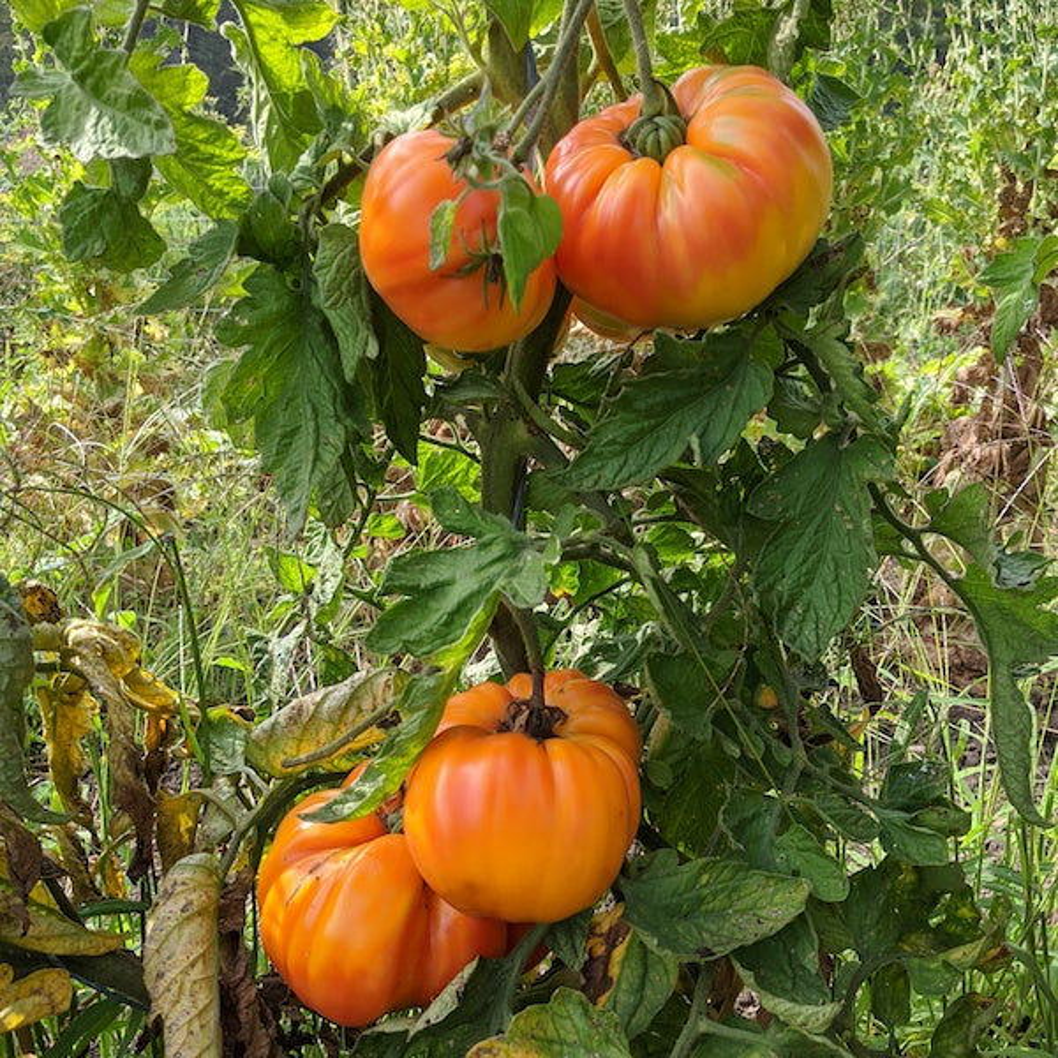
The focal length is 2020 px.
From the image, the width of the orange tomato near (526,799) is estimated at 10.1 centimetres.
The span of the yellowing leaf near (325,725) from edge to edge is 3.6 centimetres.
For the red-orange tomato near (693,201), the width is 10.6 centimetres.
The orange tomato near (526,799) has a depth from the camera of 76.1 centimetres.
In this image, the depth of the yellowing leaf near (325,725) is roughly 86.6 centimetres.
